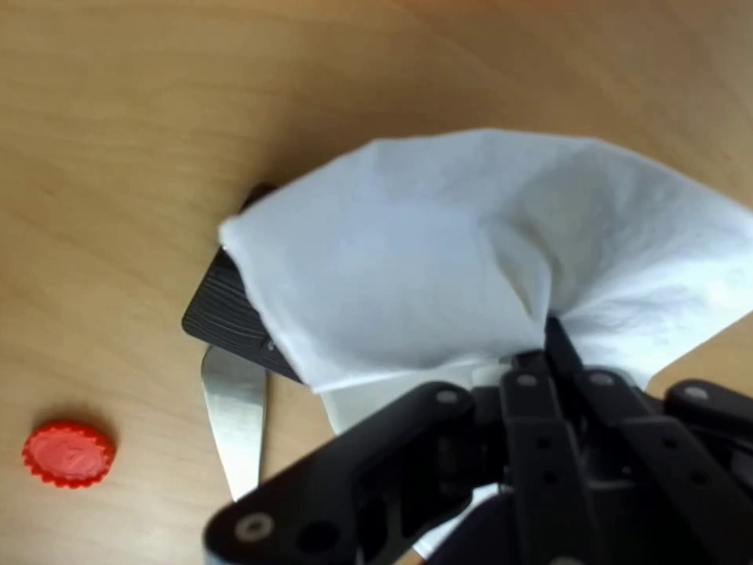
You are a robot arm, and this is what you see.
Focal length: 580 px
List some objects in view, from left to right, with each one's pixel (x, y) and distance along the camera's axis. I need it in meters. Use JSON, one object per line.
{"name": "red bottle cap", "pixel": [63, 454], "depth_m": 0.228}
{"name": "silver knife", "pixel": [234, 387], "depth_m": 0.226}

